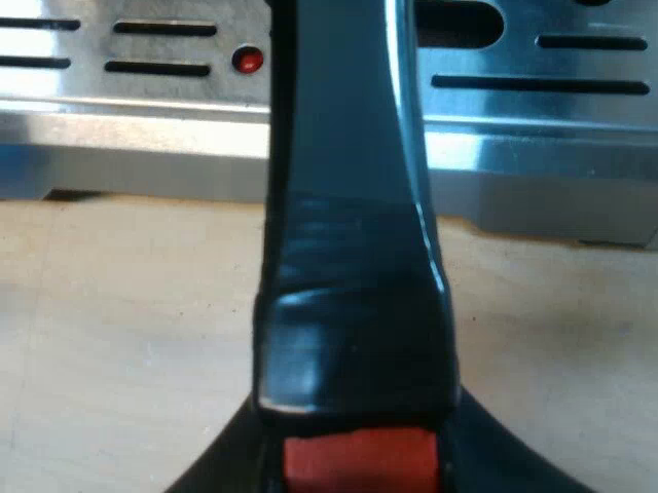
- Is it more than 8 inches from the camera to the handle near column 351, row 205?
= No.
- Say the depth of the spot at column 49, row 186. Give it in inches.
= 9.3
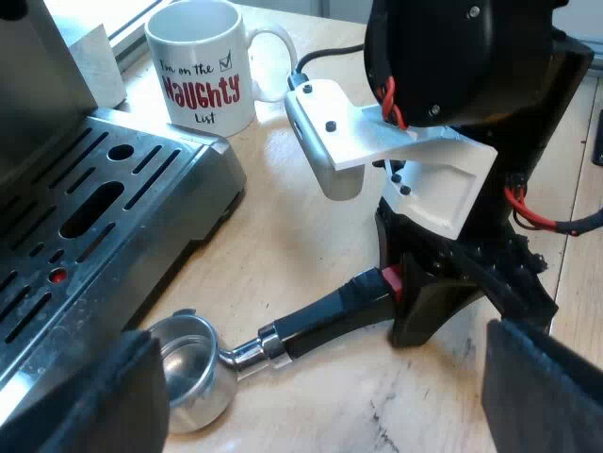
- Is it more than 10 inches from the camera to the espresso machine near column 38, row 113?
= Yes.
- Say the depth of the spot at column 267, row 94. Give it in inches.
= 21.0
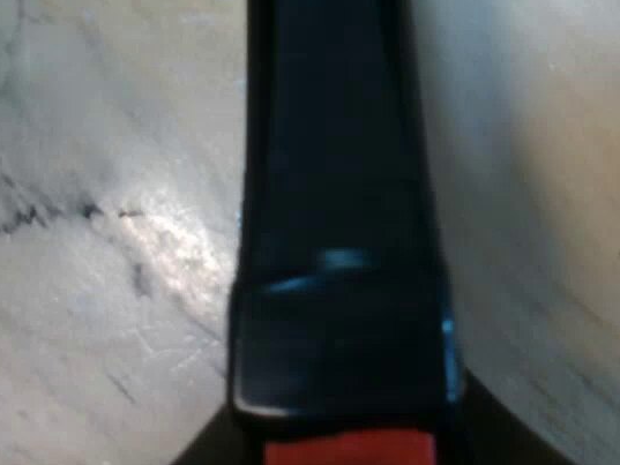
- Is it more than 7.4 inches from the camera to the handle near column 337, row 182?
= No.
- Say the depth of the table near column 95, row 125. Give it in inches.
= 5.3
